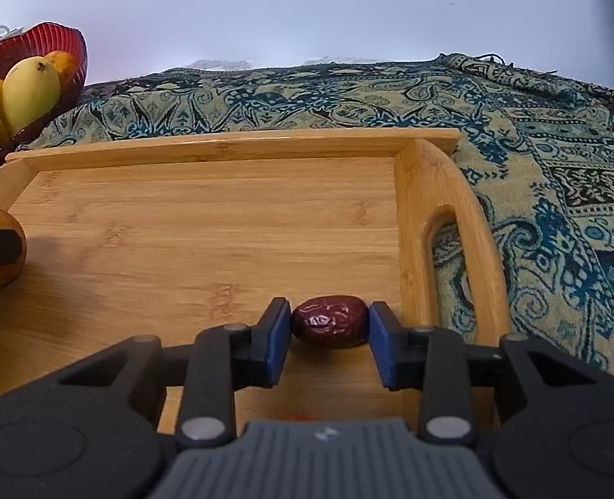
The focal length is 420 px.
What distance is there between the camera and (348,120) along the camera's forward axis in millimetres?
341

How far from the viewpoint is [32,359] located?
182 mm

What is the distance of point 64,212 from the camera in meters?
0.268

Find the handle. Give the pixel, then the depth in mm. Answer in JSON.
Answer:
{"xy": [479, 261], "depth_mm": 159}

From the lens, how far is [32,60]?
355 mm

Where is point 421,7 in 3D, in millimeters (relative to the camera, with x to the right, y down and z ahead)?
(152, -322, 481)

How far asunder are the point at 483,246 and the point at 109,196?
244 mm

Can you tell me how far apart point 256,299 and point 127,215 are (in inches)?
4.67

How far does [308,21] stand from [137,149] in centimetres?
35.3

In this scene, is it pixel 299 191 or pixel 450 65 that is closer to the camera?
pixel 299 191

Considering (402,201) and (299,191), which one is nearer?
(402,201)

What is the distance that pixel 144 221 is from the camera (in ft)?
0.823

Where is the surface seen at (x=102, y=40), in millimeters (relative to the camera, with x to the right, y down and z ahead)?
(-340, -331, 567)

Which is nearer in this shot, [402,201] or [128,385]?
[128,385]

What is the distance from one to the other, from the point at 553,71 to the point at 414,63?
0.236 m

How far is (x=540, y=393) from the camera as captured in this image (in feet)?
0.208

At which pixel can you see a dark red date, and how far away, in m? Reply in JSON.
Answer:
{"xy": [330, 321], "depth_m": 0.138}

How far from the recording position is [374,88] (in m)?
0.397

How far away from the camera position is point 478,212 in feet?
0.578
